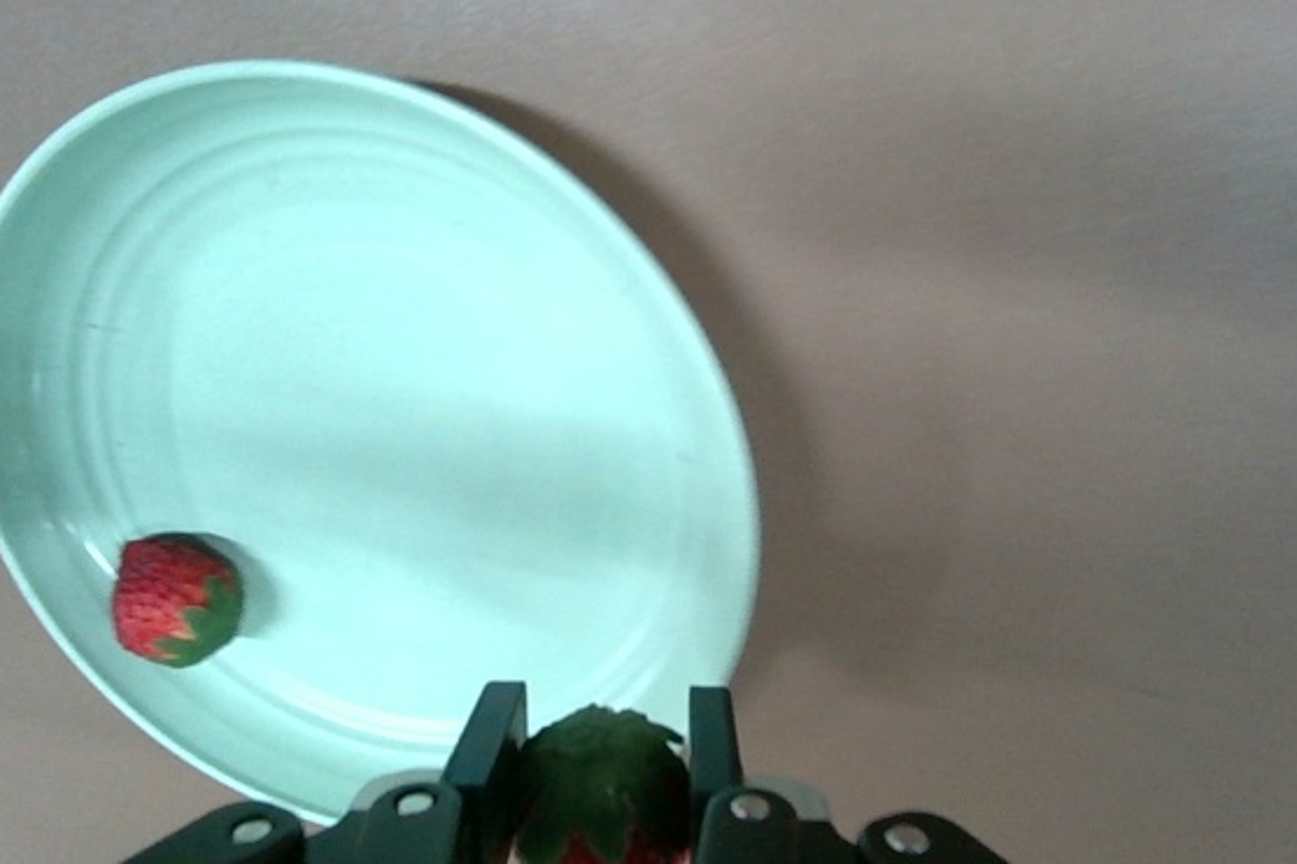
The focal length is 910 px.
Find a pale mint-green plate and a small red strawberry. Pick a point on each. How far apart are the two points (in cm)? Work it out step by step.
Pale mint-green plate: pixel (294, 313), depth ≈ 22.0 cm
Small red strawberry: pixel (175, 599), depth ≈ 23.3 cm
Offset in the image plane ≈ 8.1 cm
Depth offset = 23.3 − 22.0 = 1.3 cm
Straight-line distance = √(offset in the image plane² + depth offset²) = √(8.1² + 1.3²) = 8.2 cm
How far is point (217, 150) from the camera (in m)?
0.200
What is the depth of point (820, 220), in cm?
19.3
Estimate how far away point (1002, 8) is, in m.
0.172
